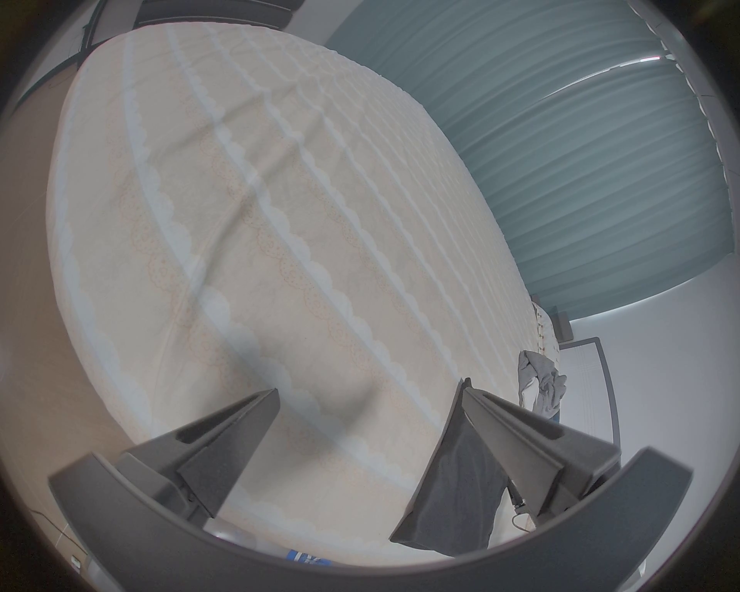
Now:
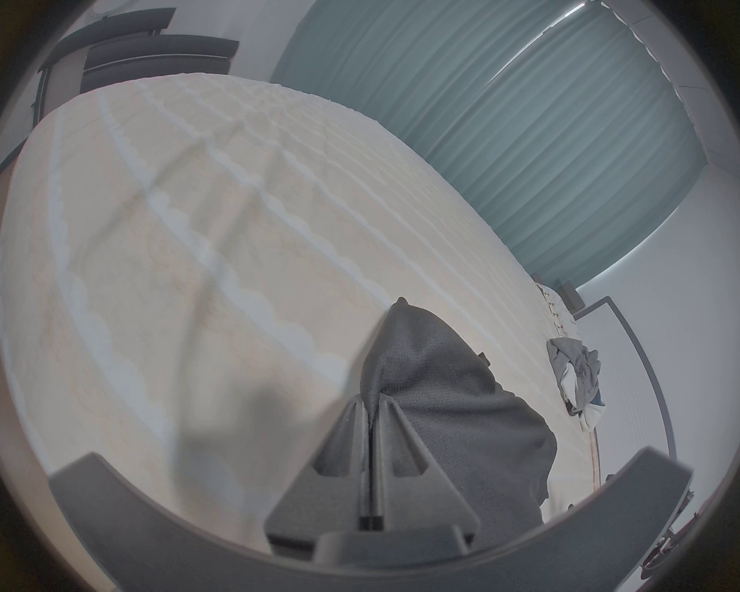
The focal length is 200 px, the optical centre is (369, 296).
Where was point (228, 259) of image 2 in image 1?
[267, 185]
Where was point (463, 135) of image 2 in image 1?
[503, 142]
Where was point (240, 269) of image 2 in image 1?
[274, 194]
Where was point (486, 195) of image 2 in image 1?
[509, 205]
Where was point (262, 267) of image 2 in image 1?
[289, 197]
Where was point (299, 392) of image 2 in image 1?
[292, 280]
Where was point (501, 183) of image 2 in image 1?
[527, 198]
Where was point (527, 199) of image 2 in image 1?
[547, 221]
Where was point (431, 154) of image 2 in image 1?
[467, 151]
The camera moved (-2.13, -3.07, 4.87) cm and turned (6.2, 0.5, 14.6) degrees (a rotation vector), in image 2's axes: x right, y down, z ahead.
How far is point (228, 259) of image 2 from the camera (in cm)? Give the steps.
In image 1: (267, 185)
Lens distortion: too large to triangulate
Estimated depth ~ 10.5 cm
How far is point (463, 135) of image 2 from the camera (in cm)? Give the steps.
In image 1: (503, 142)
Lens distortion: too large to triangulate
Estimated depth ~ 104.6 cm
